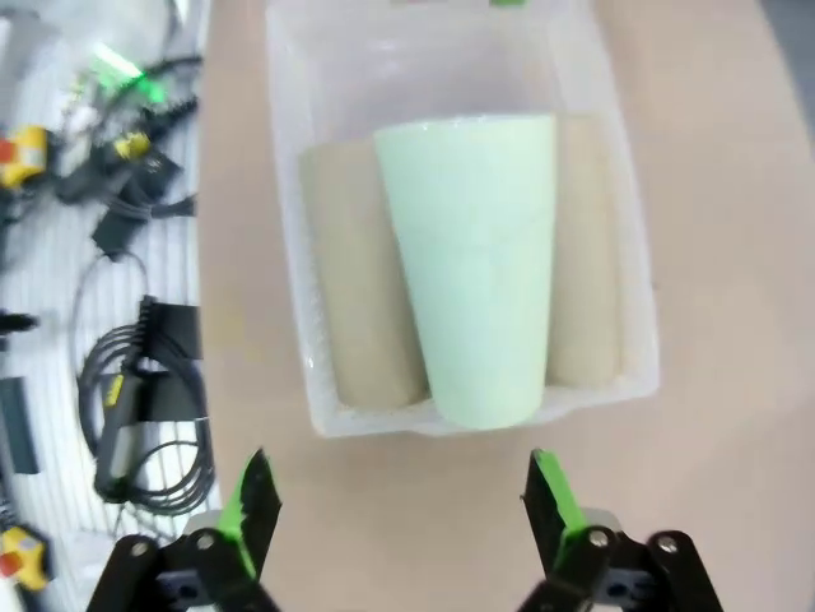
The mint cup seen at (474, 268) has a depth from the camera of 190 millimeters.
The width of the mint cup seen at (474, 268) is 68 millimeters.
